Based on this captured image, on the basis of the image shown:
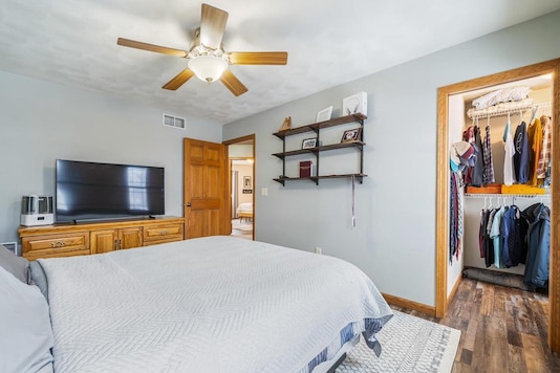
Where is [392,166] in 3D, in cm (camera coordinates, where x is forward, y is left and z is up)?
(279, -116, 20)

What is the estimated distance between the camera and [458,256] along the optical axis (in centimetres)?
338

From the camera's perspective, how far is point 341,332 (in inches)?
52.1

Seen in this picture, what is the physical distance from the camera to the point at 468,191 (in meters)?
3.80

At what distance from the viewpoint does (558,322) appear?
77.8 inches

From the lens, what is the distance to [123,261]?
1.53 m

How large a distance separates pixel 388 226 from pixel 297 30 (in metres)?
2.07

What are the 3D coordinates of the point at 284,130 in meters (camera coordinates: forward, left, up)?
(3.56, -0.04, 0.76)

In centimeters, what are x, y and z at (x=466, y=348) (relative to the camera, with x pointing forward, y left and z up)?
(199, -139, -123)

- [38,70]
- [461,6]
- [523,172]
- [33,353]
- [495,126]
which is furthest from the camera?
[495,126]

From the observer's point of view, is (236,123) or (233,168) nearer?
(236,123)

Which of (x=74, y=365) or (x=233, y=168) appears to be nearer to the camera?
(x=74, y=365)

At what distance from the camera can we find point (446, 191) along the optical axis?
2.50m

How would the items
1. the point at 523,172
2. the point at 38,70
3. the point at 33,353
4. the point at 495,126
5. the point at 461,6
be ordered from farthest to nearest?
1. the point at 495,126
2. the point at 523,172
3. the point at 38,70
4. the point at 461,6
5. the point at 33,353

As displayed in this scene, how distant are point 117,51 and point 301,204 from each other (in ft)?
8.66

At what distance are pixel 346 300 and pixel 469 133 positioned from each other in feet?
11.1

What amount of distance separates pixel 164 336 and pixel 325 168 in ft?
9.20

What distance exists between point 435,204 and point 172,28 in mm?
2743

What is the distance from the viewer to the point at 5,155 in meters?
2.53

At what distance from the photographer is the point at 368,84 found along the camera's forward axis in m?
2.98

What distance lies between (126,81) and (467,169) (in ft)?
14.3

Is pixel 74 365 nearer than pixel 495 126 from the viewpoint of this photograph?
Yes

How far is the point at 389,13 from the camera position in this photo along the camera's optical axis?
6.47 feet
